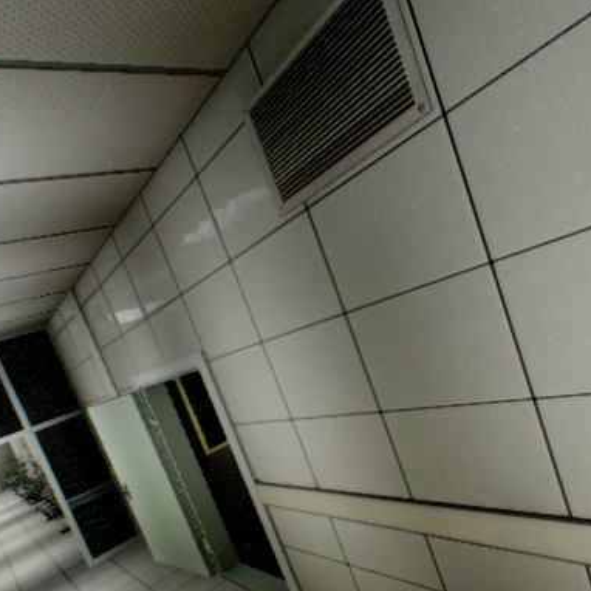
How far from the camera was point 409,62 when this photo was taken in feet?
5.43

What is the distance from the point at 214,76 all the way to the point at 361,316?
126cm

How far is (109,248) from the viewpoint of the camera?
4.51 metres

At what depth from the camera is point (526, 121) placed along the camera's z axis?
1400mm

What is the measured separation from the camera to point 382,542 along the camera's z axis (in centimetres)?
249

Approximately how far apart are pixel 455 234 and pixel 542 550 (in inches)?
47.1

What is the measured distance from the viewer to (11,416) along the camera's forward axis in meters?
6.92

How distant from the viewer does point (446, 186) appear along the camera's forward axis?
5.47ft

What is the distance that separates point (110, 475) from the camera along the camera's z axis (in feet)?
23.8

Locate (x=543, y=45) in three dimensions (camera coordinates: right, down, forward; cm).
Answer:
(66, -65, 133)

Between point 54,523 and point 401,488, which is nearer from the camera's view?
point 401,488

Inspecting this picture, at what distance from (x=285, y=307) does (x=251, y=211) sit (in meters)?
0.50

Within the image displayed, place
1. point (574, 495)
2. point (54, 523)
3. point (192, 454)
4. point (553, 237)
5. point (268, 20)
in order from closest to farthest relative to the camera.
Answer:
point (553, 237) → point (574, 495) → point (268, 20) → point (192, 454) → point (54, 523)

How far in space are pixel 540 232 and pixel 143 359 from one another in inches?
157

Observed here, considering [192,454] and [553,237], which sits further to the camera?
[192,454]

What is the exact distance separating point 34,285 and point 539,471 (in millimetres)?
4800

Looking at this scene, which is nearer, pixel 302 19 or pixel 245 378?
pixel 302 19

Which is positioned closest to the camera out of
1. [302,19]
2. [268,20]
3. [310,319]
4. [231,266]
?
[302,19]

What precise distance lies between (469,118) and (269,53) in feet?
3.34

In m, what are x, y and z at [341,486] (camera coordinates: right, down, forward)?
(0.26, 1.08, 2.67)

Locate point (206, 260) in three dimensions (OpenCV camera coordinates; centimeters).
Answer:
(-51, -19, 319)

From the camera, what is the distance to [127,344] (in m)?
4.94

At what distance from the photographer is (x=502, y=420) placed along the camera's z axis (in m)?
1.68
